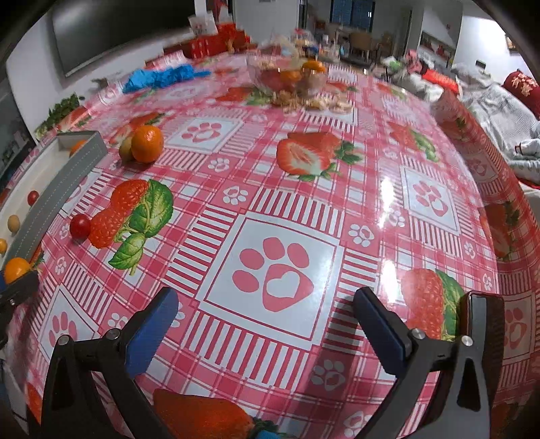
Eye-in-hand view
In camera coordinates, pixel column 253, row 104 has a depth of 0.24 metres.
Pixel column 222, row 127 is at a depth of 0.21 metres.
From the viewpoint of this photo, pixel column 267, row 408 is 0.08 metres away.
